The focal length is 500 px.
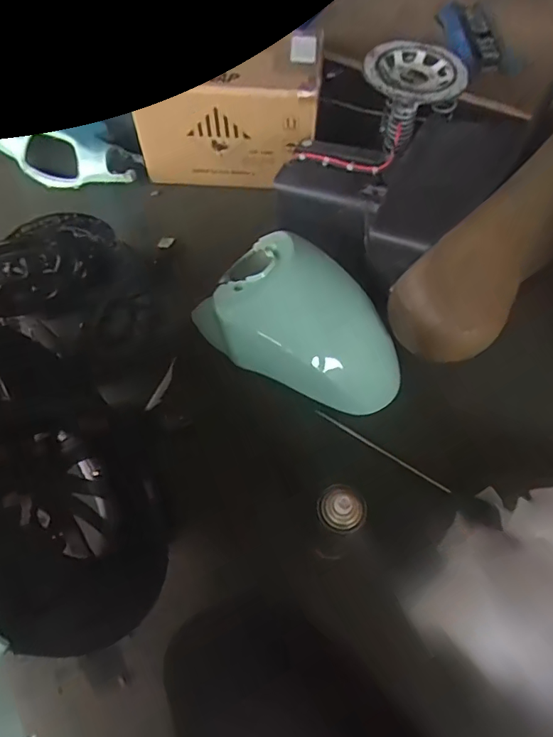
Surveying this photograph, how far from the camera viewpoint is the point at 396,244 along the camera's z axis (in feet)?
2.848

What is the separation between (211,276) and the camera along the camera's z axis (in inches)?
47.40

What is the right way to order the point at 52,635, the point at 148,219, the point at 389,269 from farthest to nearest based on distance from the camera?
the point at 148,219, the point at 389,269, the point at 52,635

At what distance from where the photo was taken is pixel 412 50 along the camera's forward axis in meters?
0.957

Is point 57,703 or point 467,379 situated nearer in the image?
point 57,703

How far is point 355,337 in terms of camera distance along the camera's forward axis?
901 mm

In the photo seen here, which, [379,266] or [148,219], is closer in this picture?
[379,266]

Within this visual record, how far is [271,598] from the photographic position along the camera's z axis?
2.519ft

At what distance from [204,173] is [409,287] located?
1.758ft

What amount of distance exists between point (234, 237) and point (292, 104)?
12.22 inches

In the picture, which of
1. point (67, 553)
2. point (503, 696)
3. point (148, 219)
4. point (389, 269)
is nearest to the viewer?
point (67, 553)

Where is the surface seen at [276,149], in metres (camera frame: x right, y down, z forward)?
(0.001, -0.440, 1.004)

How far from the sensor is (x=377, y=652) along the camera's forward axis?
700 millimetres

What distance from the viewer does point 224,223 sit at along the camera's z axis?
113.7 centimetres

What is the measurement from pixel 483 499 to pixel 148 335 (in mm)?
632

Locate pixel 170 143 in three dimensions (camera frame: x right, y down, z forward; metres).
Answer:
(-0.222, -0.475, 1.051)

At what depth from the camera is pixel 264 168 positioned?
1037 millimetres

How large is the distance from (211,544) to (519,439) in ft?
1.744

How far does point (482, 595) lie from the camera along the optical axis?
71.2 cm

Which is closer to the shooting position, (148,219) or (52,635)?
(52,635)

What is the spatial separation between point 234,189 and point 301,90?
24.4 cm

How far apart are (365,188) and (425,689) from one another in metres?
0.787

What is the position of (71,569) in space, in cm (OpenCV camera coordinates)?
(-22.9, 22.4, 55.6)
